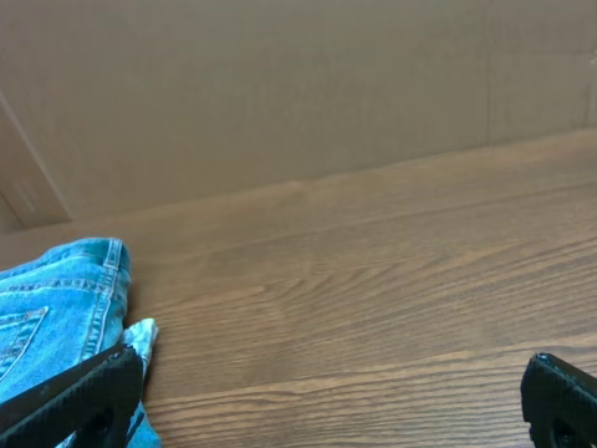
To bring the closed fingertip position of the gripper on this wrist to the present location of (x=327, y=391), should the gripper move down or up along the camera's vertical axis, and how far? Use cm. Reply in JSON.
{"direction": "down", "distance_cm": 8.5}

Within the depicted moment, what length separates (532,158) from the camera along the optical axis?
1.690ft

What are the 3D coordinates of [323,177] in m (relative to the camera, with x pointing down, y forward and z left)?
(-0.070, 0.609, -0.040)

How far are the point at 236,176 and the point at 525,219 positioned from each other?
1.336 ft

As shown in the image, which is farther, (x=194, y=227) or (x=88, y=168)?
(x=88, y=168)

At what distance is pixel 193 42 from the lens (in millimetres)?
541

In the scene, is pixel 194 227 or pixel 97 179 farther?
pixel 97 179

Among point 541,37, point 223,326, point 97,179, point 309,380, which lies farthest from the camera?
point 97,179

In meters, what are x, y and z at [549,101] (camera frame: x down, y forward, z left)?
(-0.177, 0.550, -0.362)

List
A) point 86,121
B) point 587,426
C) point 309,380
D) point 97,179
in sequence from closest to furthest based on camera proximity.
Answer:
point 587,426 < point 309,380 < point 86,121 < point 97,179

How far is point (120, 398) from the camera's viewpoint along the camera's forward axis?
0.296 feet

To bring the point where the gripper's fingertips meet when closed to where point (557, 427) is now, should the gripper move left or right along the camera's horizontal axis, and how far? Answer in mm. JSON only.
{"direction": "right", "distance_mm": 46}

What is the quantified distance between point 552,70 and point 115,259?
59.9cm

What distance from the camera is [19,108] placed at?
597 millimetres

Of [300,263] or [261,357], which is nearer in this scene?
[261,357]

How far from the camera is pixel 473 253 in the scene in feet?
1.237

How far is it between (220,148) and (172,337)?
31.7cm

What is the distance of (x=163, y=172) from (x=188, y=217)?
0.090 m

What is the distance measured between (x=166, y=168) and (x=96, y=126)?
0.108 m

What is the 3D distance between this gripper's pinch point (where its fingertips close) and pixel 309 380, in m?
0.219

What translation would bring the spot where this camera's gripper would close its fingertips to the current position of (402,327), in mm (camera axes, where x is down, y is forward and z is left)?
(50, 224, -76)

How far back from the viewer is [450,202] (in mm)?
466

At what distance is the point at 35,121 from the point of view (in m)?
0.605

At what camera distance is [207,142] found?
606 mm

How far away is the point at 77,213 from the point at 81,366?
670 mm

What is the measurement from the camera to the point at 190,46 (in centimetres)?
54.3

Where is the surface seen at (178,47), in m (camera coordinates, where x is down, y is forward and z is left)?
(-0.231, 0.545, 0.156)
